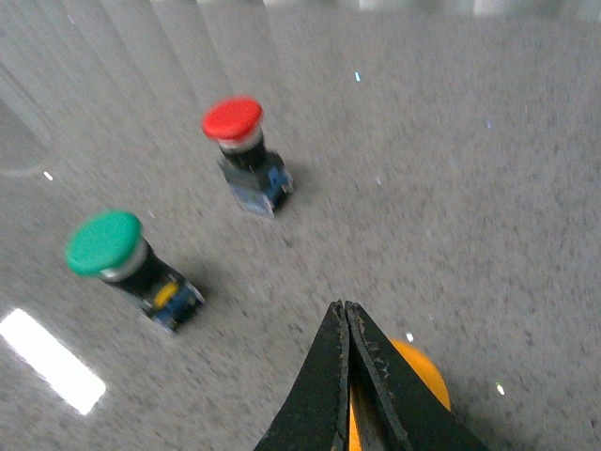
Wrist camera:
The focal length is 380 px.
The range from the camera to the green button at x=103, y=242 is 18.3 centimetres.
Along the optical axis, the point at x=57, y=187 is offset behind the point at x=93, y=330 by 11.0 centimetres.
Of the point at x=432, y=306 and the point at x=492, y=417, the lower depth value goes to the point at x=492, y=417.
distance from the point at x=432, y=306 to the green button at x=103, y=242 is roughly 17.8 centimetres
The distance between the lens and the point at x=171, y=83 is 44.3 centimetres.
